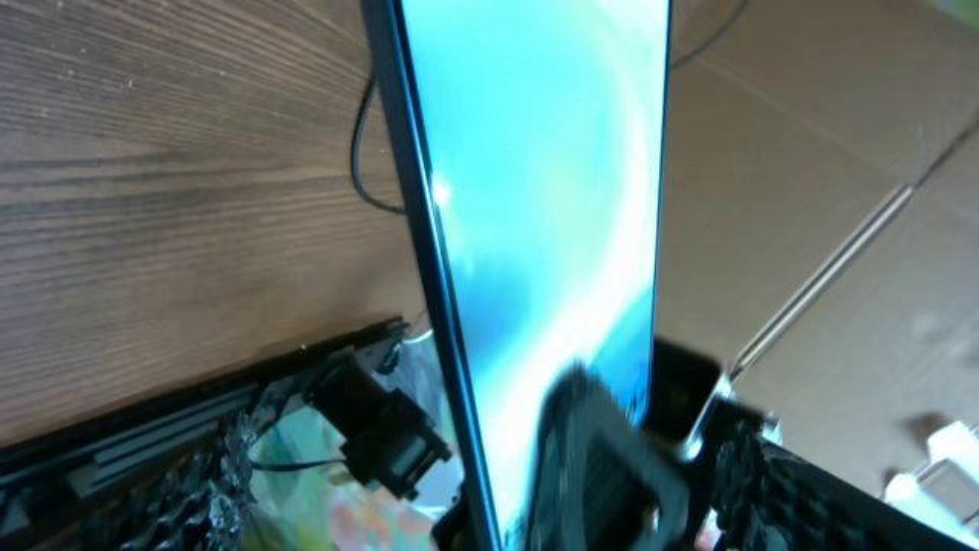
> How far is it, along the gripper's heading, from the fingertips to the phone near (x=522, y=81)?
Approx. 0.021 meters.
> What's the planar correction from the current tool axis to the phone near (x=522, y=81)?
Right by 0.006 meters, up by 0.065 meters.
